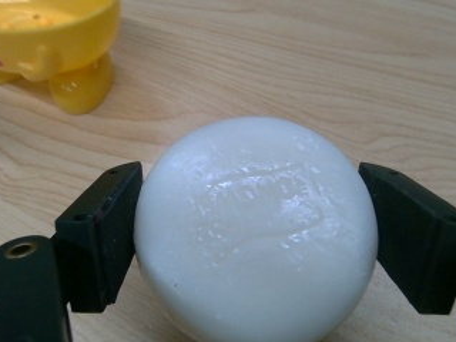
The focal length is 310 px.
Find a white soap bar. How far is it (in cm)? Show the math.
Pixel: (255, 238)
Opposite edges: (136, 229), (375, 229)
Size in the image = 375 - 136 = 239 px
Physical size ≈ 6.1 cm
Depth = focal length × physical size / size in the image = 310 × 6.1 / 239 = 7.9 cm
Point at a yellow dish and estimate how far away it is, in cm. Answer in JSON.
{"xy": [36, 39], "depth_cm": 12.6}
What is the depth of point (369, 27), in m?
0.20
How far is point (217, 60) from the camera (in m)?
0.19
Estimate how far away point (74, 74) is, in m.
0.16
